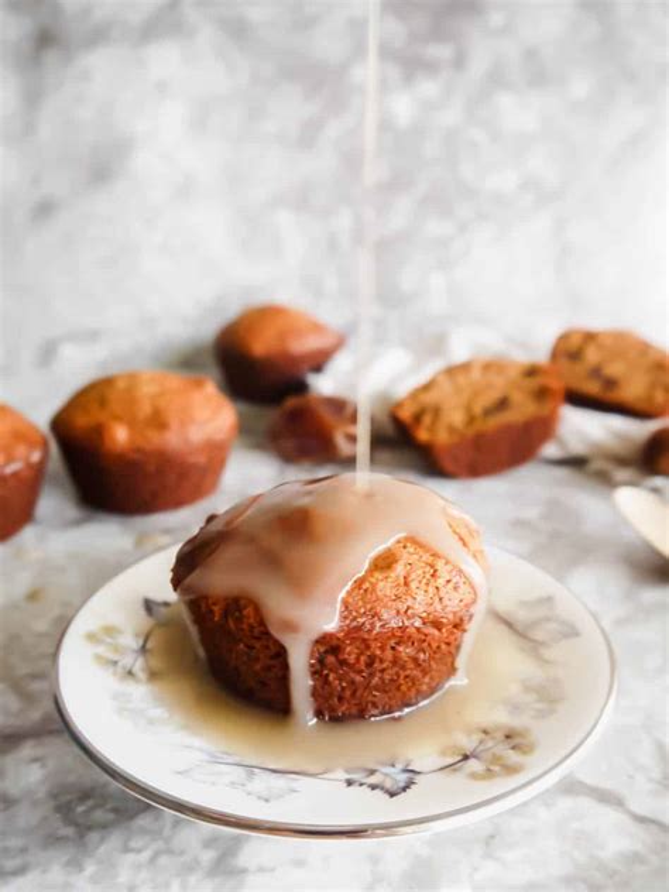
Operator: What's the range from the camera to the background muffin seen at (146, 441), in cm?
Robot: 60.3cm
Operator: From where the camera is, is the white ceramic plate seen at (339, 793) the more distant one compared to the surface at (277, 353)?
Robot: no
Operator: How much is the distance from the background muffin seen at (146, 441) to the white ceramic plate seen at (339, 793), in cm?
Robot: 21.1cm
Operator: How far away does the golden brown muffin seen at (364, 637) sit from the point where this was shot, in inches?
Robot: 18.0in
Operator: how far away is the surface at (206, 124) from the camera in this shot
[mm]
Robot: 738mm
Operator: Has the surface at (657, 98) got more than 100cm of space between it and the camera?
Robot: no
